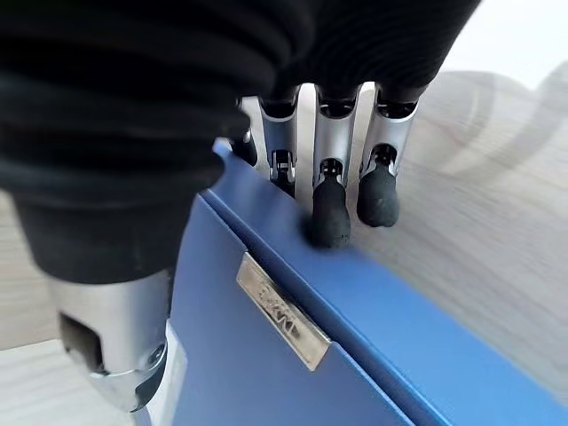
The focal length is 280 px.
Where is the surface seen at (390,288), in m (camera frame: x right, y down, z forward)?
(0.047, 0.025, 0.110)

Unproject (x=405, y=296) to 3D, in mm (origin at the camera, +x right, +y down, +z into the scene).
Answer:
(52, 27, 108)

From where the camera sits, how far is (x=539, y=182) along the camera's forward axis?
0.120 metres

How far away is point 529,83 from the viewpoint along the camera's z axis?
4.71 inches

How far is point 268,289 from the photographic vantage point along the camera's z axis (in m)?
0.111

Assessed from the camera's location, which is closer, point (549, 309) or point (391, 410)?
point (391, 410)

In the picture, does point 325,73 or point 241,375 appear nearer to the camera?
point 325,73

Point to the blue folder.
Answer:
(266, 356)

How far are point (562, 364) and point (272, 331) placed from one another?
12.5 centimetres

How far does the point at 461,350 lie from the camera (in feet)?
0.293

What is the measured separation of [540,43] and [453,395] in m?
0.145

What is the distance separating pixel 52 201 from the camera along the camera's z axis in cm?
4.7

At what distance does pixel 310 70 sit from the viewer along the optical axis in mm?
74

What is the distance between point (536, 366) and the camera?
122 millimetres

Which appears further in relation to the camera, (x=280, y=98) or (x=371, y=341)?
(x=280, y=98)

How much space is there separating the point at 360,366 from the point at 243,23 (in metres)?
0.092

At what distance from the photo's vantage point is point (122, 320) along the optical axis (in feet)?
0.220

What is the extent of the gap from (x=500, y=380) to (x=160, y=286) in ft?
0.331
